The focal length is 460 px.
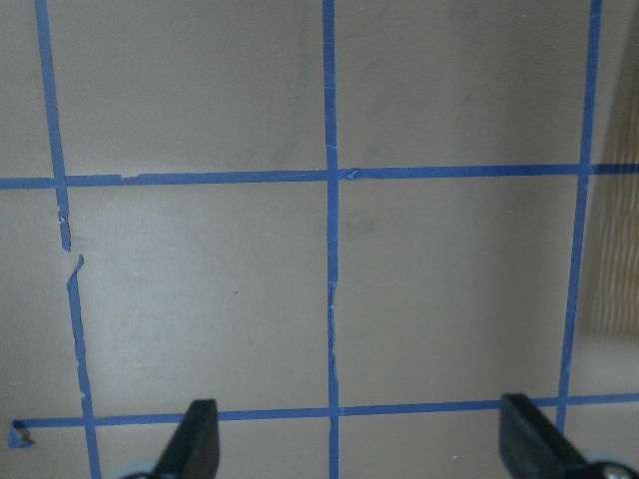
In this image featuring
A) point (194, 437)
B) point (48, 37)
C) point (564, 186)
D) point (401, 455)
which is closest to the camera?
point (194, 437)

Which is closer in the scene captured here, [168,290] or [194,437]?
[194,437]

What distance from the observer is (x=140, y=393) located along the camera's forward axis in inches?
18.06

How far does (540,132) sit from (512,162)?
36 mm

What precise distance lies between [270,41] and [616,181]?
34.7 centimetres

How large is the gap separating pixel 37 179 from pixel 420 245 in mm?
355

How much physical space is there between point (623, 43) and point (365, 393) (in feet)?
1.335

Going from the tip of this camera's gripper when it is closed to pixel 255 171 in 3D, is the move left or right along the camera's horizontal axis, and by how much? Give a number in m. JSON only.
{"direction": "left", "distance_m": 0.072}

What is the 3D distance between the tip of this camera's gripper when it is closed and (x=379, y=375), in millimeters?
321

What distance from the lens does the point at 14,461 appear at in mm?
467

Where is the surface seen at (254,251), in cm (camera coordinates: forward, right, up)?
(43.6, -6.3, -1.2)

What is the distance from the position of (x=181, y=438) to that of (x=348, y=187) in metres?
0.330

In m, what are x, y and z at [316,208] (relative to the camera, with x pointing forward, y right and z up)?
(0.431, -0.005, 0.029)

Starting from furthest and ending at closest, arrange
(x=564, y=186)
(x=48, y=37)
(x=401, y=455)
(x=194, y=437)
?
(x=401, y=455), (x=564, y=186), (x=48, y=37), (x=194, y=437)

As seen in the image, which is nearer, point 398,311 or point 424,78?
point 424,78

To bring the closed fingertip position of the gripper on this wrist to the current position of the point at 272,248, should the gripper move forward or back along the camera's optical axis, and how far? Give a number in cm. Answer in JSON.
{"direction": "forward", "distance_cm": 27.6}

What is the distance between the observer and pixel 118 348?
0.448 meters

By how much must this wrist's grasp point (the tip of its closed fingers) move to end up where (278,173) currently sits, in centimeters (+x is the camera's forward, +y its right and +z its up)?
(26.3, -5.1, 11.8)

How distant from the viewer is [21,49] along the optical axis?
0.392 metres

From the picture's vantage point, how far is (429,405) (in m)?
0.476

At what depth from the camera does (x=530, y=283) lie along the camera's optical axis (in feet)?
1.496

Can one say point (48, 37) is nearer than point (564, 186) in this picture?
Yes

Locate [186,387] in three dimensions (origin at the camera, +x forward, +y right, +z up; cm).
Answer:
(46.0, -13.4, -14.7)

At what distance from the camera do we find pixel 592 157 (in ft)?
1.424

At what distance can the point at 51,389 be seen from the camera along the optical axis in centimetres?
45.4

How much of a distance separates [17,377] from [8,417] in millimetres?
45

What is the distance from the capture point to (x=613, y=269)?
45.7cm
